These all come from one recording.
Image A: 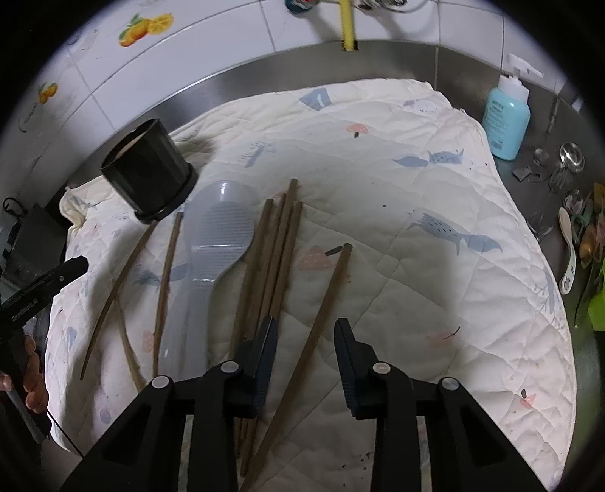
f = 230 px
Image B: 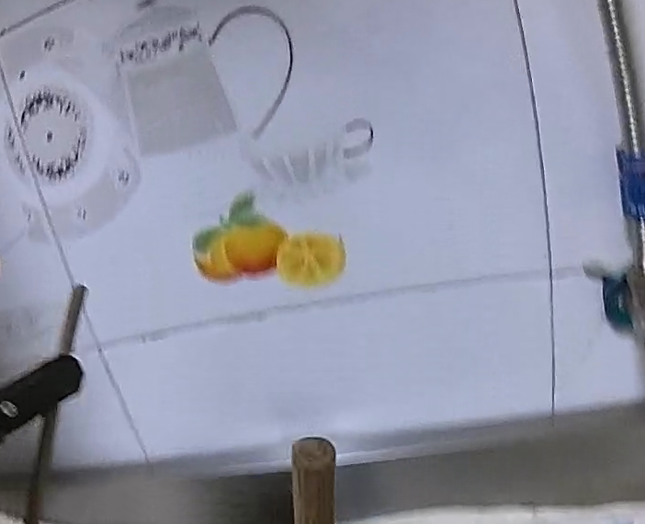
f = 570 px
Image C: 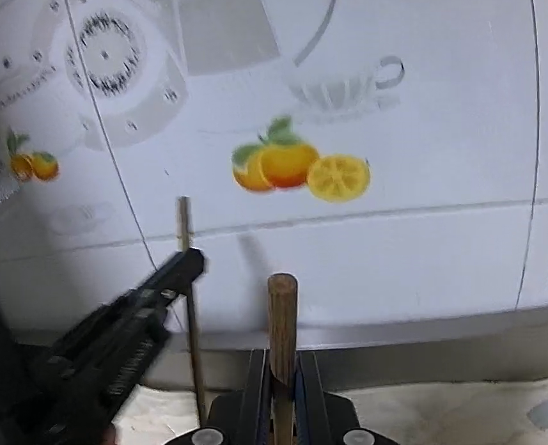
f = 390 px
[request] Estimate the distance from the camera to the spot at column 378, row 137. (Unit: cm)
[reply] 26.0 centimetres
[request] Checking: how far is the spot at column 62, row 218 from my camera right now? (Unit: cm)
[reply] 34.0 centimetres
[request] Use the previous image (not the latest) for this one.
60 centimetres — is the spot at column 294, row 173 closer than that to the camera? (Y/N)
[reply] Y
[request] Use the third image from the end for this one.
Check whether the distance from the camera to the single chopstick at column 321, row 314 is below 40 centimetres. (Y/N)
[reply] Y
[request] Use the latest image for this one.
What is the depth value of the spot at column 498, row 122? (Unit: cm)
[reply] 23.8 centimetres
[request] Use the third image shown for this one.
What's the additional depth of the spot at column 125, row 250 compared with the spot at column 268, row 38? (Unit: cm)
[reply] 10.6 centimetres
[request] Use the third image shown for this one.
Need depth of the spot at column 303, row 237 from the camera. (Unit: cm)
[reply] 30.9 centimetres
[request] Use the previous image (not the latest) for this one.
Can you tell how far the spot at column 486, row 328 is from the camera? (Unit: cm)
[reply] 36.9 centimetres
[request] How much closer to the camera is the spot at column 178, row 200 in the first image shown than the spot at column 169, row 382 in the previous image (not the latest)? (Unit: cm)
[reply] 14.4 centimetres
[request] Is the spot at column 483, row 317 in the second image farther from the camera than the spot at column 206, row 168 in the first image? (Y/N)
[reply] Y
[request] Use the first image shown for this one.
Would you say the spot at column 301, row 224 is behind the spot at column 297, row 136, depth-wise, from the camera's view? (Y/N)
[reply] N
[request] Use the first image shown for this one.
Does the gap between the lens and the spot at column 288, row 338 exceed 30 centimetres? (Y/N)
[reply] N
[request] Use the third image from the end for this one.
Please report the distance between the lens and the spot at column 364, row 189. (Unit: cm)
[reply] 21.3 centimetres
